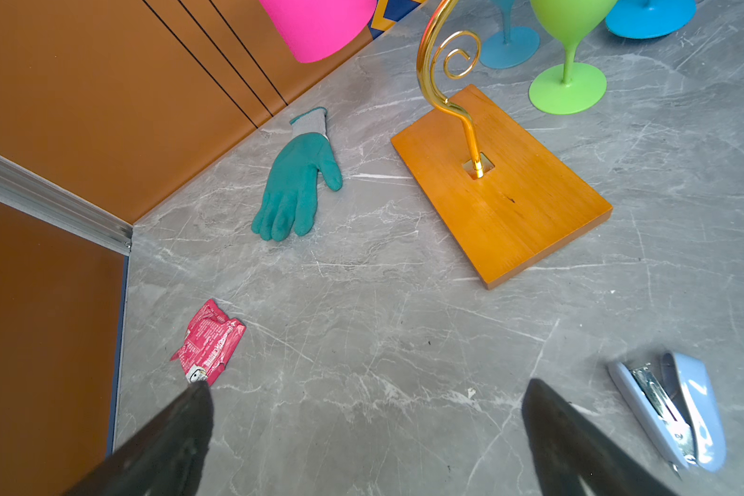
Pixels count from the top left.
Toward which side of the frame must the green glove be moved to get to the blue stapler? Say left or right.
right
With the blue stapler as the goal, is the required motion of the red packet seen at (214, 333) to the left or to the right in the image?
right
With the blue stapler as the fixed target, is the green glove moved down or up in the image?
down
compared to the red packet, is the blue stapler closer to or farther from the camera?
closer
